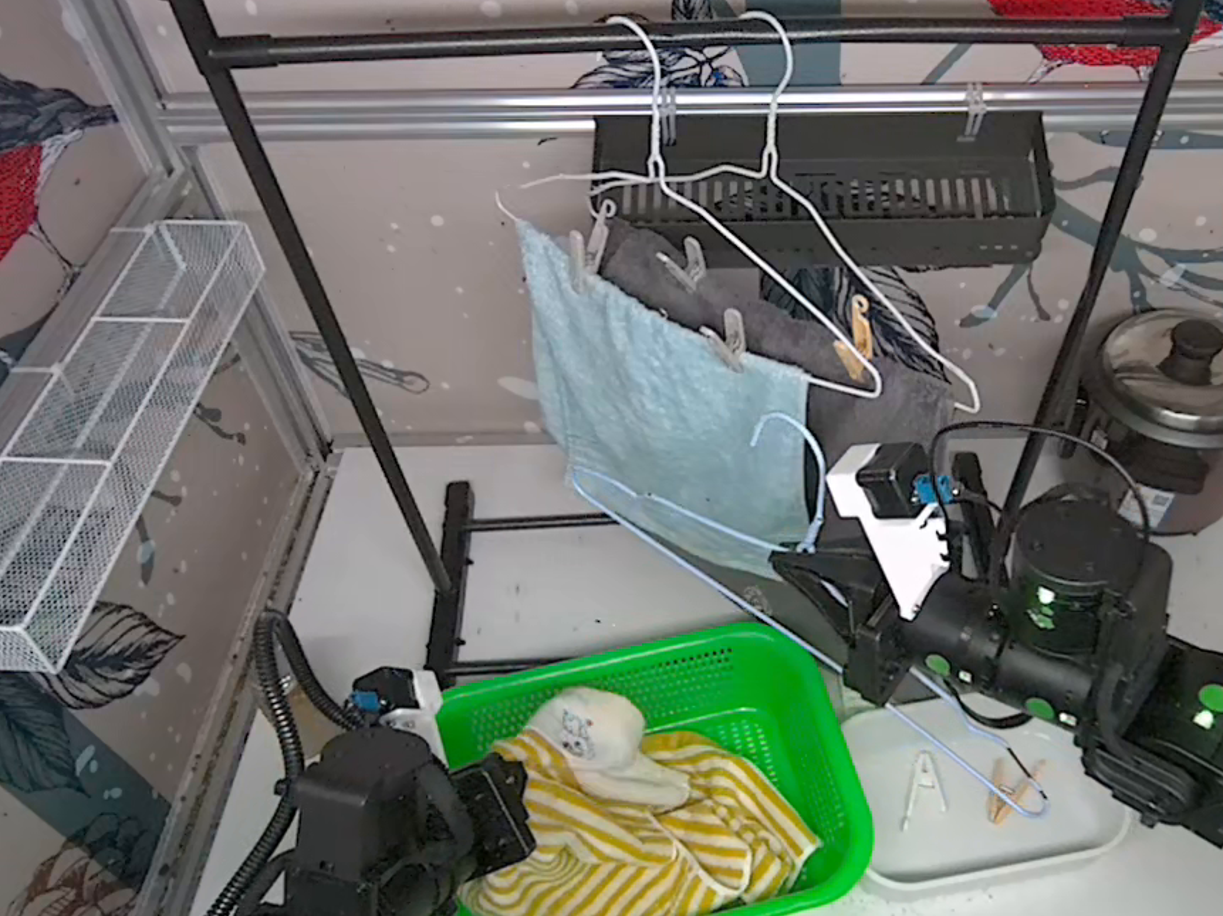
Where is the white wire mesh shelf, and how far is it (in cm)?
(51, 511), 75.5 cm
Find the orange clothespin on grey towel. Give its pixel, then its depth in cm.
(858, 318), 74.4 cm
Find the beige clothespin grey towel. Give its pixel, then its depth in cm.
(689, 276), 81.8 cm
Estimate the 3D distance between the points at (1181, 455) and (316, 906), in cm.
85.4
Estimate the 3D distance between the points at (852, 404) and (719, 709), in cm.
35.8
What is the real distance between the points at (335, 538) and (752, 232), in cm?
69.8
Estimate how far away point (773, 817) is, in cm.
89.8
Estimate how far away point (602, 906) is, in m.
0.846
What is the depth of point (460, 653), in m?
1.050
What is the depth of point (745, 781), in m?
0.918
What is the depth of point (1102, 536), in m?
0.488
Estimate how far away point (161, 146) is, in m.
0.954
